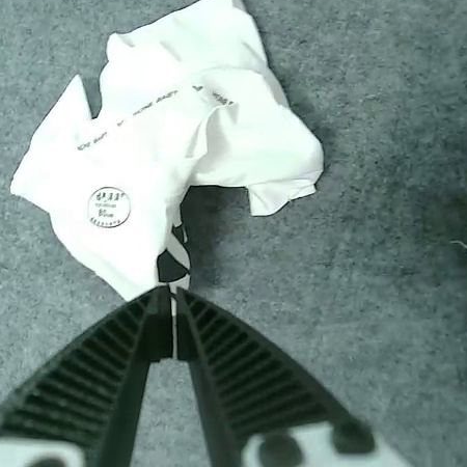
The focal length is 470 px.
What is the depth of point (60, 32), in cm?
34.9
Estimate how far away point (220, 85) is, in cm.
26.5
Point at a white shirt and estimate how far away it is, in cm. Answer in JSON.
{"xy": [169, 145], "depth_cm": 24.6}
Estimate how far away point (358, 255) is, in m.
0.283
